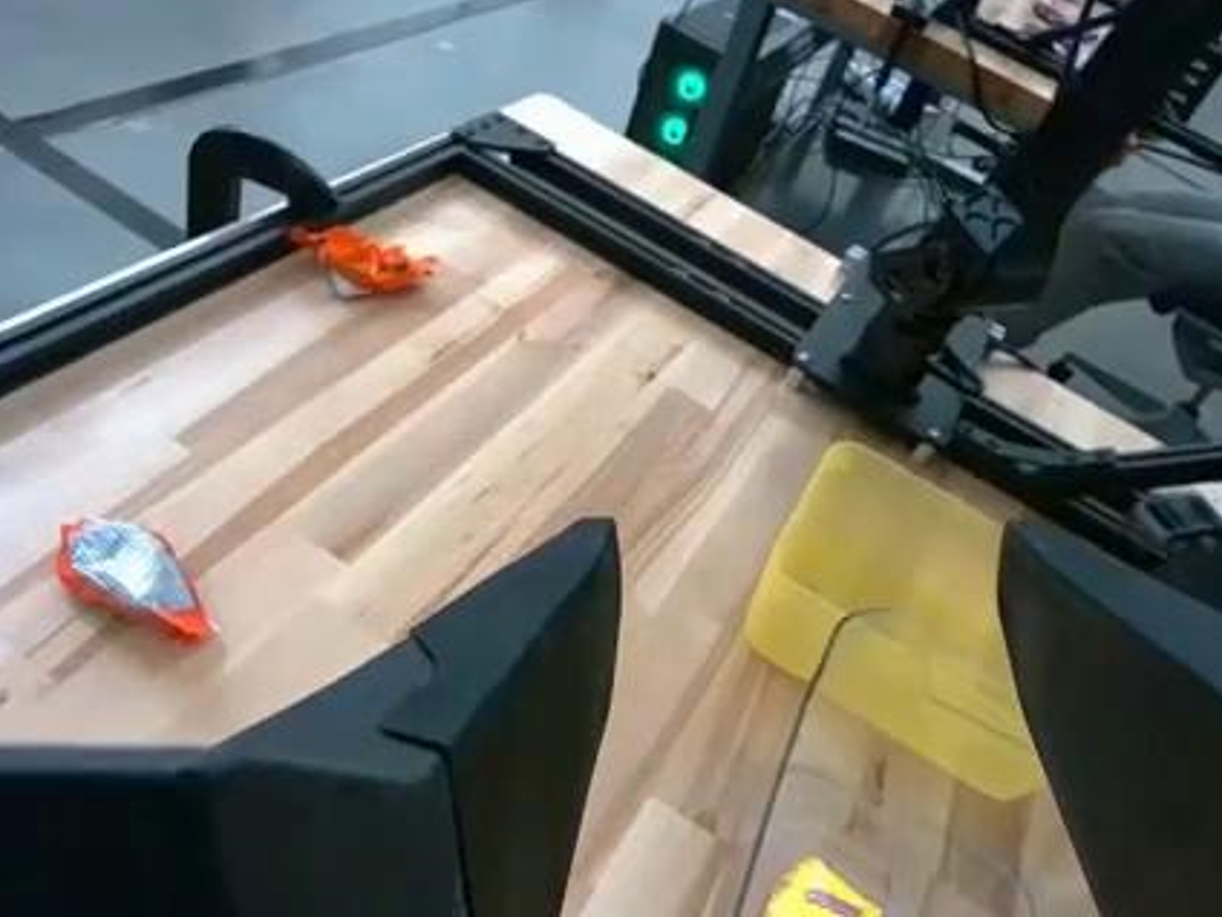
- the red candy packet at pixel (116, 560) len: 6.1cm.
- the red candy packet at pixel (116, 560) real width: 3.5cm.
- the yellow tray at pixel (886, 552) camera range: 55.8cm.
